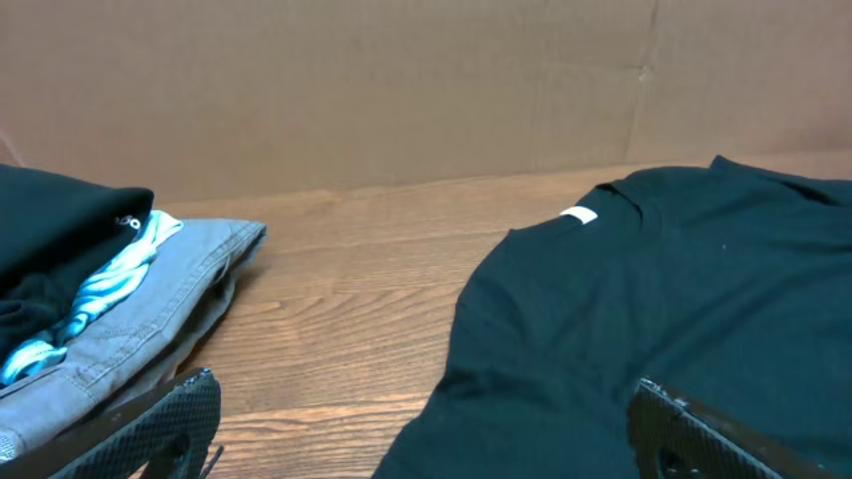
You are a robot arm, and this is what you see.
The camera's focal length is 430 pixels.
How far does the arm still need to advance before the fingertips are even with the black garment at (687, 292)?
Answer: Ignoring sideways offset, the black garment at (687, 292) is ahead of the fingertips along the gripper's axis by 25.1 centimeters.
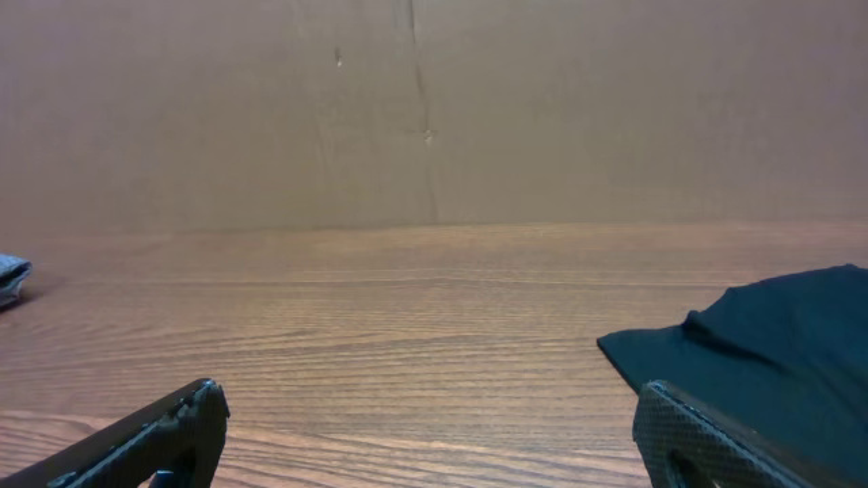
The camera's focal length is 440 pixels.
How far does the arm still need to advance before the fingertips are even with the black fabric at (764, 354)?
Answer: Ignoring sideways offset, the black fabric at (764, 354) is ahead of the fingertips along the gripper's axis by 20.4 centimeters.
